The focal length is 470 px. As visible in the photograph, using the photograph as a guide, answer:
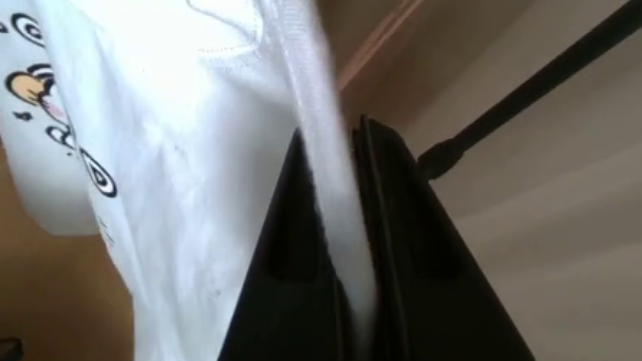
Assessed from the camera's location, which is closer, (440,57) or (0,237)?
(440,57)

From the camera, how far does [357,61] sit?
0.91 m

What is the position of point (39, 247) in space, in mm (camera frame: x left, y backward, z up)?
(669, -1081, -159)

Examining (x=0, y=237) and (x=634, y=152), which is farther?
(x=0, y=237)

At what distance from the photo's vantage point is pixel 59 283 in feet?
3.51

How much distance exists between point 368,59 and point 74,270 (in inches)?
33.07

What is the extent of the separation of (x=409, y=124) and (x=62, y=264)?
0.86m

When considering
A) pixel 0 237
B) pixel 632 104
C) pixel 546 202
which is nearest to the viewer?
pixel 632 104

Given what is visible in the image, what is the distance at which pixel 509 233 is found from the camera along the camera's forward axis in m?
0.92

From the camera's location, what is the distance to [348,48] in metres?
0.88

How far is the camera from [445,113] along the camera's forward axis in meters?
0.81

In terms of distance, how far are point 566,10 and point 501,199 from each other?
1.293 feet

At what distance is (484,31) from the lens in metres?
0.66

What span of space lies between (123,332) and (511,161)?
0.93 metres

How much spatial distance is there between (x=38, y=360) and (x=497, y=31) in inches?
43.86

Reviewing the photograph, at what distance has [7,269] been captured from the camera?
1042 mm

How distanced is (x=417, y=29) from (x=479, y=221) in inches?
16.44

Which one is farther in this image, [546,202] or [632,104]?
[546,202]

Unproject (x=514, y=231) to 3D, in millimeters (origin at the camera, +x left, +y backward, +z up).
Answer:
(-376, -912, -99)

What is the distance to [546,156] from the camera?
752 mm

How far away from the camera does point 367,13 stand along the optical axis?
79.0cm

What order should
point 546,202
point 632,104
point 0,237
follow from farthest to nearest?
1. point 0,237
2. point 546,202
3. point 632,104

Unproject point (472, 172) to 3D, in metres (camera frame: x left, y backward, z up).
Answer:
(-0.293, -0.905, 0.016)
